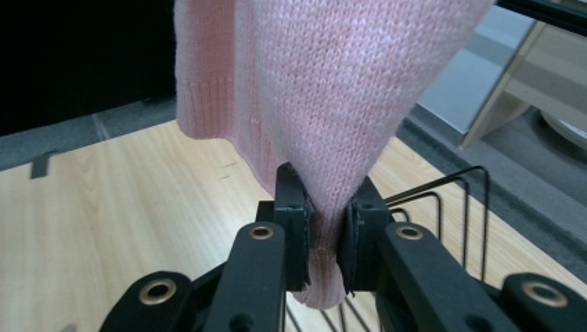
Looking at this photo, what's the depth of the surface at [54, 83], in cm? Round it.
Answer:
Roughly 114 cm.
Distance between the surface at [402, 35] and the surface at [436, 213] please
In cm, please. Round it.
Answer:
roughly 41 cm
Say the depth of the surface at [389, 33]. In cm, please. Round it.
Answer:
It's 7 cm away.
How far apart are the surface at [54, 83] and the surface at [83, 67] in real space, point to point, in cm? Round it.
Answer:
Roughly 12 cm in a straight line.
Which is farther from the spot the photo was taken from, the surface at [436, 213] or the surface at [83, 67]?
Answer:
Farther: the surface at [83, 67]
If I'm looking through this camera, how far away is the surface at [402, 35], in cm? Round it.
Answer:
The depth is 6 cm.
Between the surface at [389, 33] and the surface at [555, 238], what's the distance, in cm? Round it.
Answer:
~144 cm
